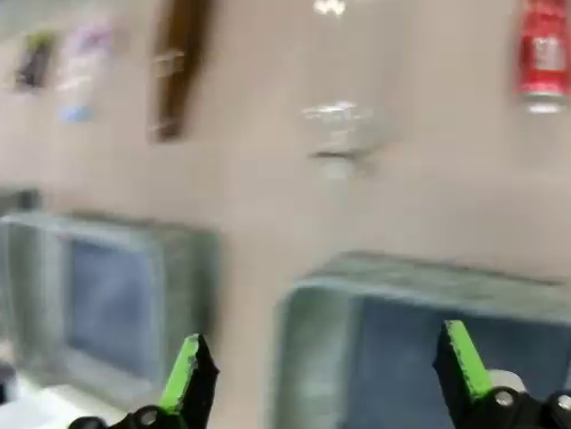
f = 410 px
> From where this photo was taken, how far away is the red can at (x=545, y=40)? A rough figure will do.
26cm.
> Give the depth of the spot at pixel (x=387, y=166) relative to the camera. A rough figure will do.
36cm.
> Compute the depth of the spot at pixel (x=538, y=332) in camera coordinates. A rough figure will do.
29cm.
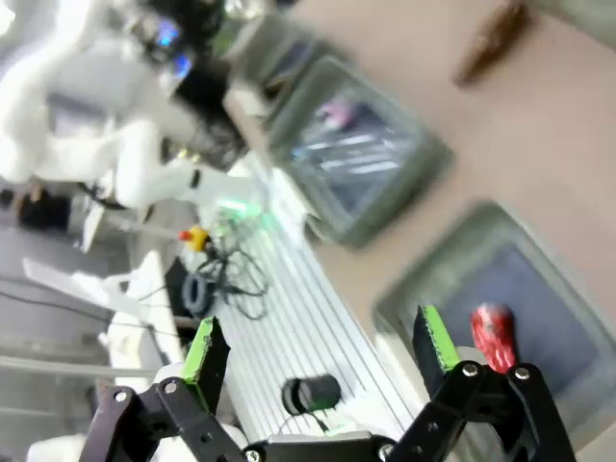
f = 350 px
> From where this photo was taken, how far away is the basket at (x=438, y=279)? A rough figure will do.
44cm.
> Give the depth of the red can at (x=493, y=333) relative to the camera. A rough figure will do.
35cm.
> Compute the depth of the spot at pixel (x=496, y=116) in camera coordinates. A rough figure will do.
44cm.
